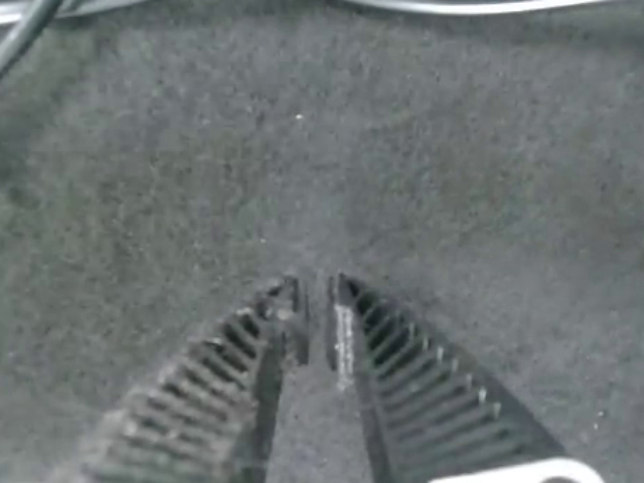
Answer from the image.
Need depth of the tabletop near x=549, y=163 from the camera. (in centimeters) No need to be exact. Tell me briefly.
Relative to the camera, the tabletop near x=549, y=163 sits at a depth of 13 cm.
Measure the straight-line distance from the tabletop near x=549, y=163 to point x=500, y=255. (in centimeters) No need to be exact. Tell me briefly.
A string stretched from the tabletop near x=549, y=163 to point x=500, y=255 would measure 2 cm.
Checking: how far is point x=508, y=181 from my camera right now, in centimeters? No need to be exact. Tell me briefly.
From where the picture was taken, point x=508, y=181 is about 13 cm away.
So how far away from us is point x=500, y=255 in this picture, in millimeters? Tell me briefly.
Point x=500, y=255 sits 136 mm from the camera.
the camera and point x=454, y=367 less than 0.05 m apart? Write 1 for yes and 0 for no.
0
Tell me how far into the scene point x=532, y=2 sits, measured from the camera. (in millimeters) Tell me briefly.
In camera coordinates, point x=532, y=2 has a depth of 116 mm.
